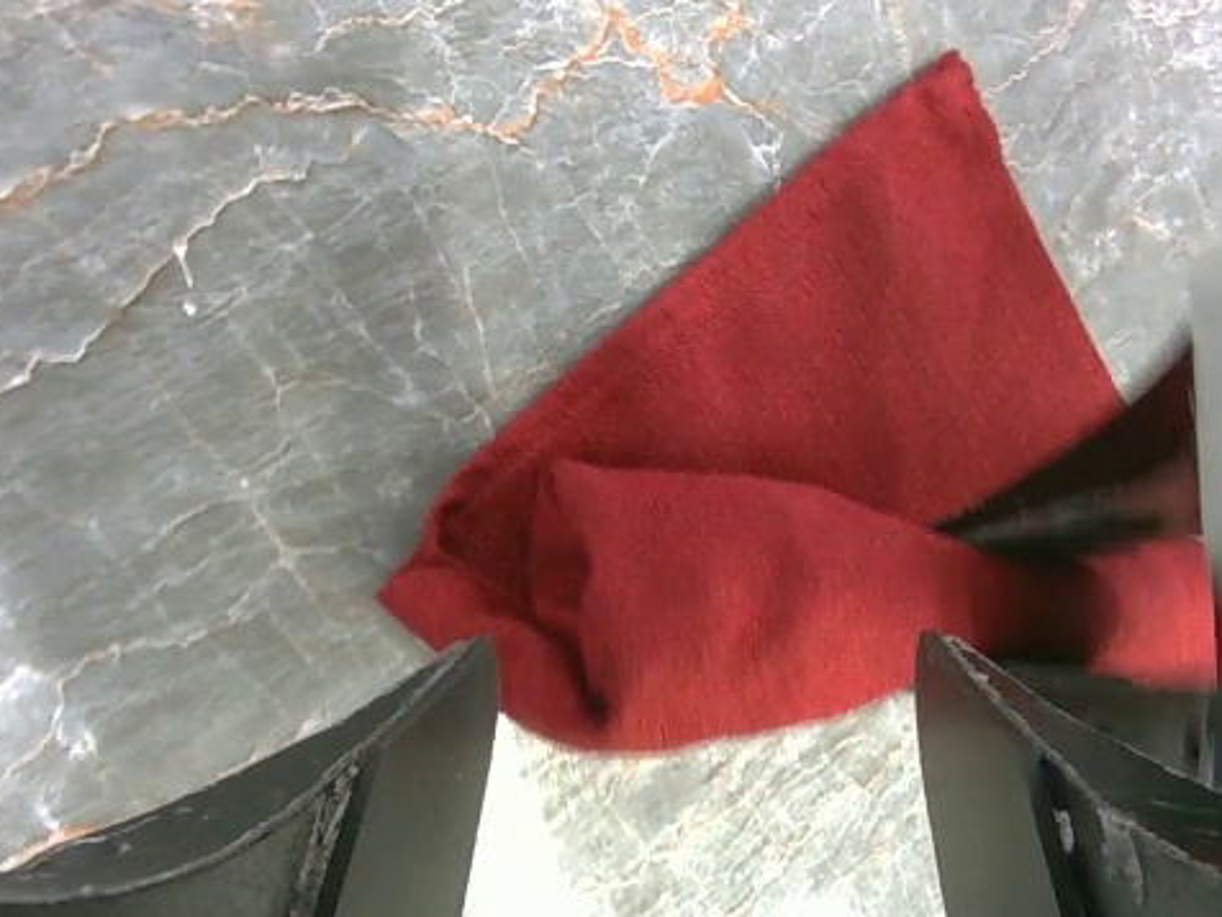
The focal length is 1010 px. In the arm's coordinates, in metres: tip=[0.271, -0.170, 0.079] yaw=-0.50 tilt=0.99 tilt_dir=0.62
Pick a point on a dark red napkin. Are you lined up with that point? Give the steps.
Dark red napkin: at (691, 548)
Going straight down, the gripper lands at: (613, 642)
Gap right in the picture ≈ 0.016 m
Gap up in the picture ≈ 0.015 m
Picture right, in the arm's axes = (cos(yaw), sin(yaw)) = (cos(-0.50), sin(-0.50)) = (0.878, -0.479)
Picture up, in the arm's axes = (-sin(yaw), cos(yaw)) = (0.479, 0.878)
Move = gap right × picture right + gap up × picture up = 0.016 × (0.878, -0.479) + 0.015 × (0.479, 0.878) = (0.021, 0.006) m
New position = tip + move = (0.271, -0.170) + (0.021, 0.006) = (0.292, -0.164) m
Length of the move = √(0.021² + 0.006²) = 0.022 m
Lined up (within 0.02 m)? 0.022 ≥ 0.02, so no
